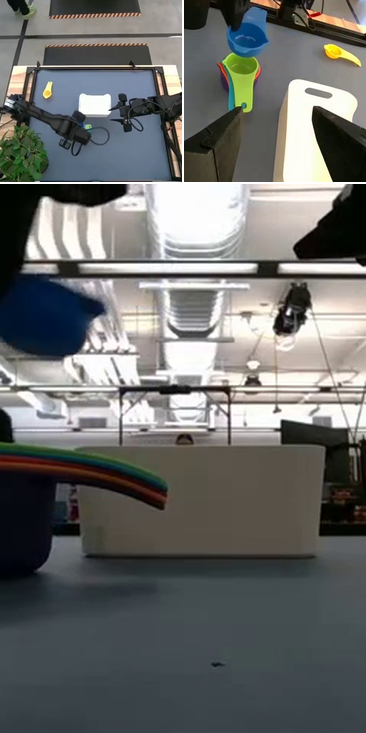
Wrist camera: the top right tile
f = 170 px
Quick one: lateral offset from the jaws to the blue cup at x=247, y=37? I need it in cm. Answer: Should be 3.8 cm to the left.
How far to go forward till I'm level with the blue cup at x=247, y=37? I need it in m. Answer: Around 0.202 m forward.
